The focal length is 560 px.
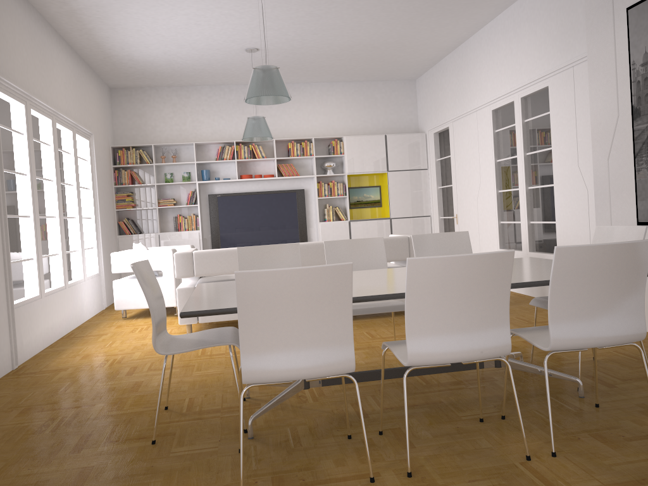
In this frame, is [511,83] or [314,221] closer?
[511,83]

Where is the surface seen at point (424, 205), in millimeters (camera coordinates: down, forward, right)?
(-448, 9949, 1779)

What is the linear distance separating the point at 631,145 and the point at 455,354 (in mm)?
3252

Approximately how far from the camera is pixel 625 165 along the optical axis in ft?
15.5

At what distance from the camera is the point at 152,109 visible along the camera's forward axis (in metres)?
9.57

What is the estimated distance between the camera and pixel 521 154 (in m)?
6.74

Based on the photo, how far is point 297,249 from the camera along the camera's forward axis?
4266 mm

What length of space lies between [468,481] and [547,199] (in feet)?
15.4

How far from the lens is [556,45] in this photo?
5877 mm

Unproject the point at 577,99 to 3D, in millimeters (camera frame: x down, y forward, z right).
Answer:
(-1316, 5587, 2524)

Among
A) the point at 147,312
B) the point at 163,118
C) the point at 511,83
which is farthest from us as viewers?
the point at 163,118

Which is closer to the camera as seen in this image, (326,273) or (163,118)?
(326,273)

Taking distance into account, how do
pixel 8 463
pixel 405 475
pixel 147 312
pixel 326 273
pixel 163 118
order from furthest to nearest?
pixel 163 118
pixel 147 312
pixel 8 463
pixel 405 475
pixel 326 273

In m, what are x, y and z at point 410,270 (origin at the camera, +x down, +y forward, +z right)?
(0.16, 2.32, 0.36)

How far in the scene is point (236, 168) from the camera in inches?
372

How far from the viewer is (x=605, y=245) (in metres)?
2.39

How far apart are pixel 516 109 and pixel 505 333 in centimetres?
499

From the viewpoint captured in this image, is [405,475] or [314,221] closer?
[405,475]

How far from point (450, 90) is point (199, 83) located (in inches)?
164

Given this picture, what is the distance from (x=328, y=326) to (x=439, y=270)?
511 mm

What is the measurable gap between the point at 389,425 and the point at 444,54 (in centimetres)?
705

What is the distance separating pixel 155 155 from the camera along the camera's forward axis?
31.1ft

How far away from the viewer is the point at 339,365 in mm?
2325
